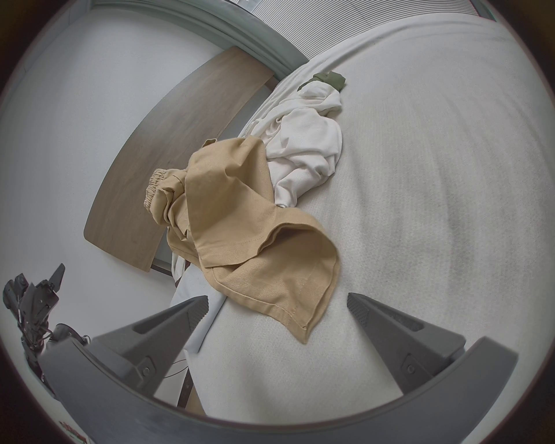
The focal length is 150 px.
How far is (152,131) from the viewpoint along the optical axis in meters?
0.52

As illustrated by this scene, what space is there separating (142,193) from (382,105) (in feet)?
2.75

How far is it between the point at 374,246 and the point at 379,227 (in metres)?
0.01

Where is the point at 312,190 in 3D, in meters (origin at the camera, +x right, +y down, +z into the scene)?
(0.037, -0.033, 0.154)

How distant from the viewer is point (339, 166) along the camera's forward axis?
13.9cm

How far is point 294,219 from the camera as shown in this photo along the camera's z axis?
10.7cm

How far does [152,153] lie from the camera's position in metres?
0.54

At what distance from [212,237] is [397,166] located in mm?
189

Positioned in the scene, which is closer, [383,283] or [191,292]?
[383,283]

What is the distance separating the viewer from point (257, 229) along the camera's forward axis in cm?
15.4

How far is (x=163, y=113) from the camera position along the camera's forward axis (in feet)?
1.73

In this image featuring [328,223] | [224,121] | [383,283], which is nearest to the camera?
[383,283]

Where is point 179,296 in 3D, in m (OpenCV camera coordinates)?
(-0.187, 0.142, 0.239)

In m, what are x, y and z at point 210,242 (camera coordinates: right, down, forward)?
(-0.075, 0.023, 0.158)

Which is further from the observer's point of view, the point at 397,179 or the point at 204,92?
the point at 204,92

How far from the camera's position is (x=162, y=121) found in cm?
53.4

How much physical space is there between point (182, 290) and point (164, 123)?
0.78 m

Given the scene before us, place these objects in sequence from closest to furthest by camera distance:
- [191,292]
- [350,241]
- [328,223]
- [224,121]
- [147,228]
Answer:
[350,241] < [328,223] < [191,292] < [147,228] < [224,121]

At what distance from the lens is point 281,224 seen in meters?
0.11

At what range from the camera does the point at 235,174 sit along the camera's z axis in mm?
144

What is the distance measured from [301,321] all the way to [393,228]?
0.09 metres

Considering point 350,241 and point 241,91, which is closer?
point 350,241

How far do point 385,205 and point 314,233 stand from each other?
5.6cm
